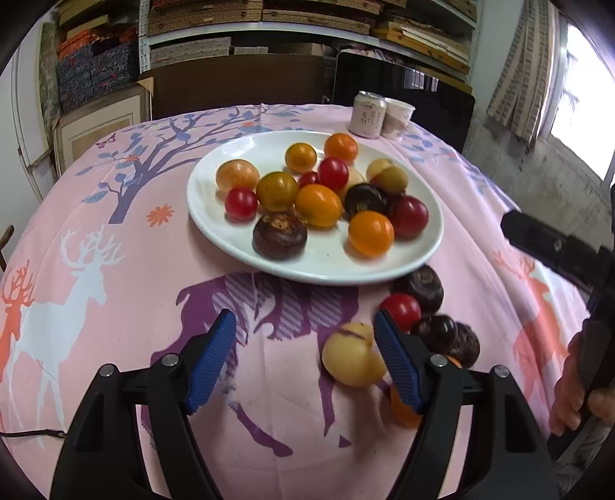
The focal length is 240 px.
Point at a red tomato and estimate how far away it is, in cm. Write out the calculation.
Position in the image: (331, 170)
Edges: (319, 165), (347, 180)
Size in pixels = sqrt((347 - 319)^2 + (180 - 165)^2) = 32 px
Actual size ≈ 2.9 cm
Depth = focal length * actual size / size in pixels = 240 * 2.9 / 32 = 21.8 cm
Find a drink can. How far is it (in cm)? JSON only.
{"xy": [370, 106], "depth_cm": 37.2}
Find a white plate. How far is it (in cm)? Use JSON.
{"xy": [325, 262], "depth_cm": 18.4}
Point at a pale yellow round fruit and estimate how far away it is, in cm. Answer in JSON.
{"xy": [351, 358], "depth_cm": 11.7}
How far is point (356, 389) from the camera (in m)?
0.13
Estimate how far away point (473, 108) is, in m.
1.04
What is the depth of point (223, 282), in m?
0.17
